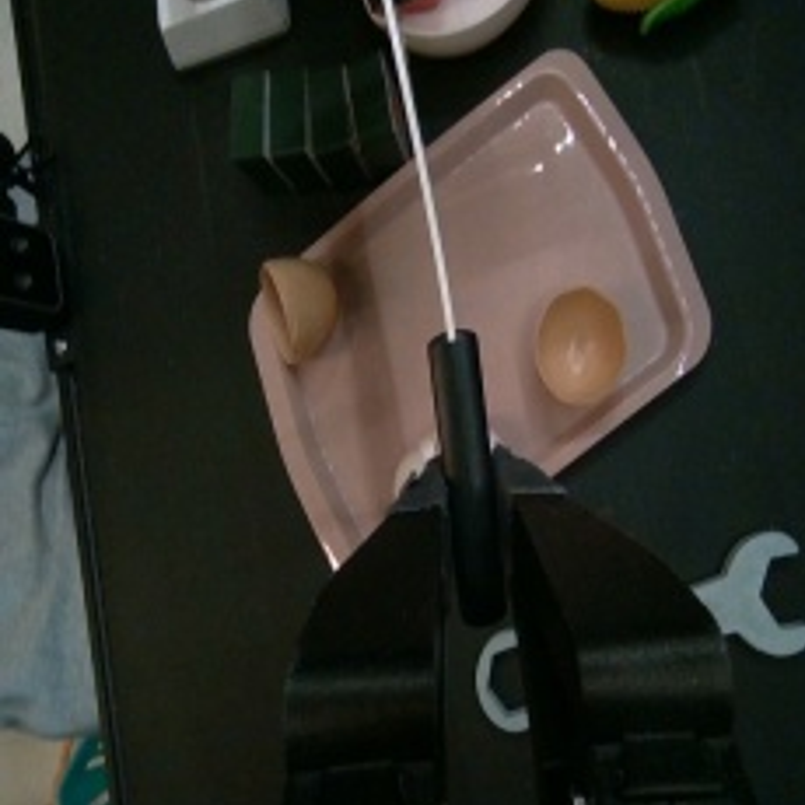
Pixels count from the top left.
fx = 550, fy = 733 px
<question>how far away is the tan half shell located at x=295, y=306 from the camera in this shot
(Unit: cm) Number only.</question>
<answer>27.5</answer>
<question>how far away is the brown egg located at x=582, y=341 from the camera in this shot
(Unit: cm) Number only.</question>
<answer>25.8</answer>
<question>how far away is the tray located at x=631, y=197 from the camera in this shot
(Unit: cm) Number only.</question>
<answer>28.1</answer>
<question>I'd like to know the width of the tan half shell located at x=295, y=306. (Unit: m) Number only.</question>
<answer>0.040</answer>
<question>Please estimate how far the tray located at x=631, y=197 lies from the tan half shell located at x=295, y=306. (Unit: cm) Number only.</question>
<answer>17.6</answer>
